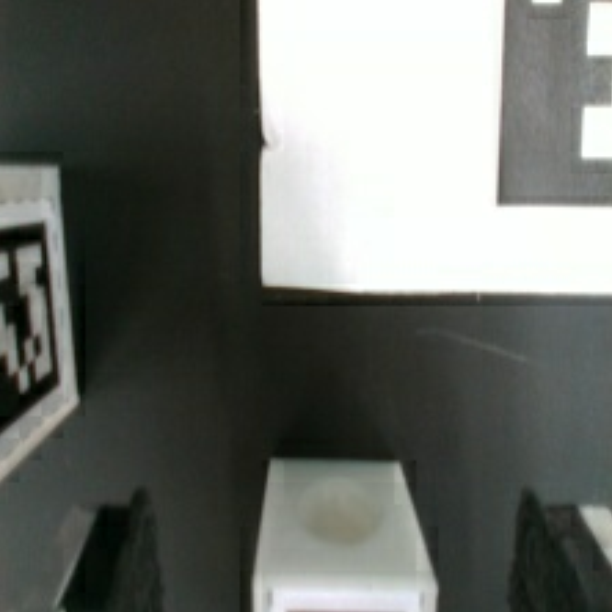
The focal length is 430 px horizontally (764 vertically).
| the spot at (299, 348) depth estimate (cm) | 9.9 |
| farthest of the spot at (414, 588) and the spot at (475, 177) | spot at (475, 177) |
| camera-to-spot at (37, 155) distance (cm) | 9.6 |
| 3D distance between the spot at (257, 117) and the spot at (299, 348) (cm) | 3.0 |
